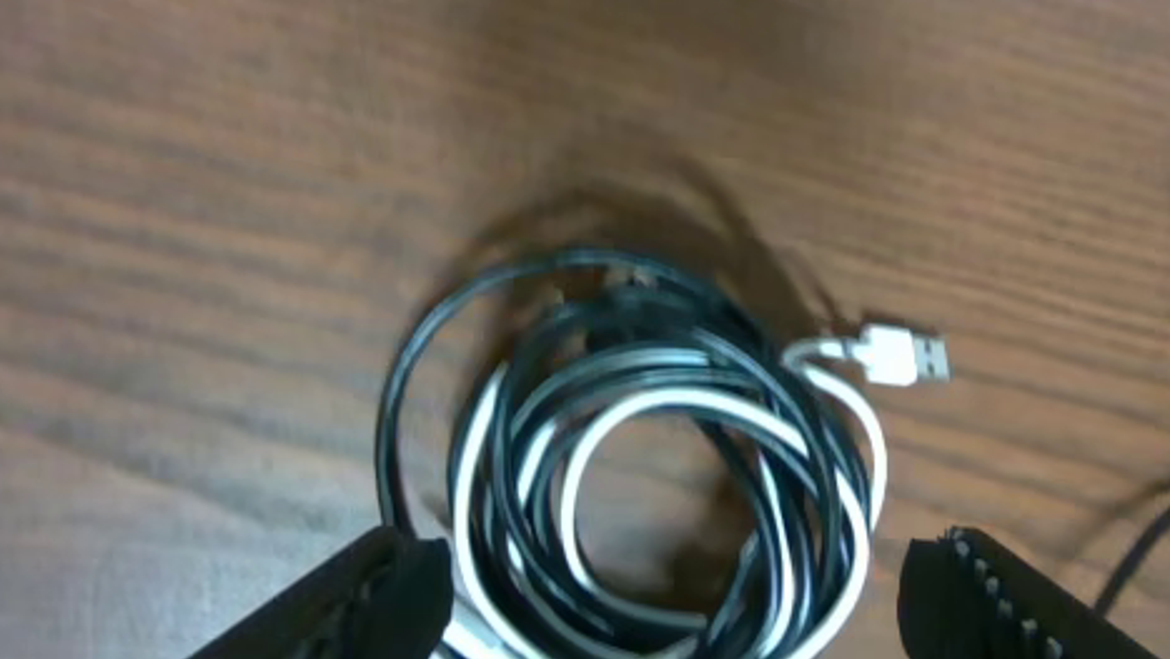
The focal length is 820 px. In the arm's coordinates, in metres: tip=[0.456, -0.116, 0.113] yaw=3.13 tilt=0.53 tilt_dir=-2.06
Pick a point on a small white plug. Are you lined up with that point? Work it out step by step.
Small white plug: pixel (900, 354)
Spot straight below the gripper: (564, 435)
Gap right in the picture ~ 0.096 m
Gap up in the picture ~ 0.017 m
Picture right, in the arm's axes = (cos(yaw), sin(yaw)) = (cos(3.13), sin(3.13)) = (-1.000, 0.012)
Picture up, in the arm's axes = (-sin(yaw), cos(yaw)) = (-0.012, -1.000)
Move = gap right * picture right + gap up * picture up = 0.096 * (-1.000, 0.012) + 0.017 * (-0.012, -1.000) = (-0.096, -0.016) m
Target = tip + move = (0.456, -0.116) + (-0.096, -0.016) = (0.360, -0.132) m
Distance to move = sqrt((-0.096)**2 + (-0.016)**2) = 0.097 m
Lined up (within 0.02 m)? 0.097 >= 0.02, so no
